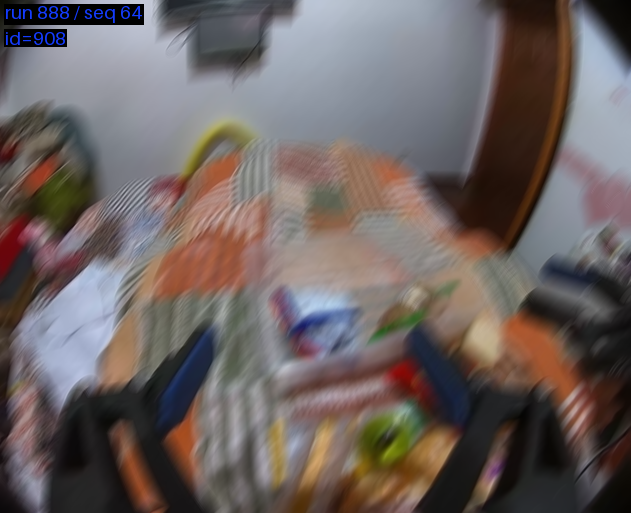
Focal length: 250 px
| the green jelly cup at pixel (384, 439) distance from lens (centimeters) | 15.3 |
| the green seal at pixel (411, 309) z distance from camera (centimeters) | 26.6 |
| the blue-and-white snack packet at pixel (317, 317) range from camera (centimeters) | 23.9 |
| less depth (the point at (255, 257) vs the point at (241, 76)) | point at (255, 257) |
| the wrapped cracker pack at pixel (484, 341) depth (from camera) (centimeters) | 24.4 |
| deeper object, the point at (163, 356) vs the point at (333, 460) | point at (163, 356) |
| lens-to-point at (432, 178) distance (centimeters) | 204.3 |
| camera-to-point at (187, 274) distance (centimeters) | 32.5 |
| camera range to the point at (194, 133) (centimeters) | 122.6 |
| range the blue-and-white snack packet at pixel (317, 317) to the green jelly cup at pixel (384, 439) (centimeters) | 13.2 |
